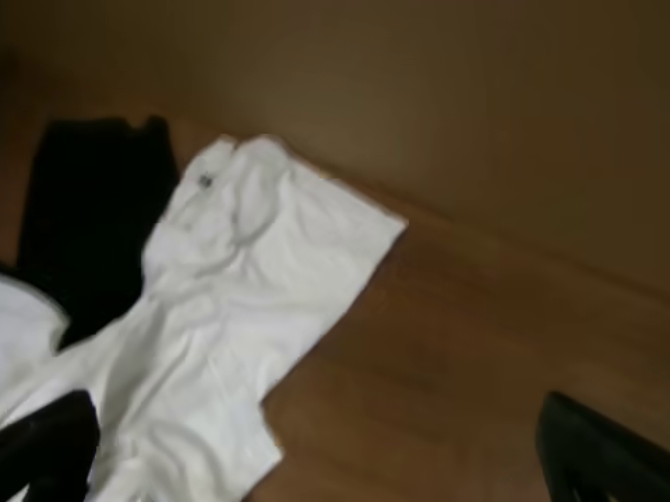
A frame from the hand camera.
Compute the depth of the surface at (x=129, y=412) in camera coordinates. (in mm)
320 millimetres

Camera distance of the surface at (x=169, y=265)? (in mm)
416 millimetres

Say which is nearer to the lens: the surface at (x=215, y=417) or the surface at (x=390, y=102).
the surface at (x=215, y=417)

Which has the lower depth value, the surface at (x=578, y=87) or the surface at (x=457, y=313)?
the surface at (x=578, y=87)

How much distance separates the camera from the surface at (x=311, y=317)? (in mm)
445 millimetres

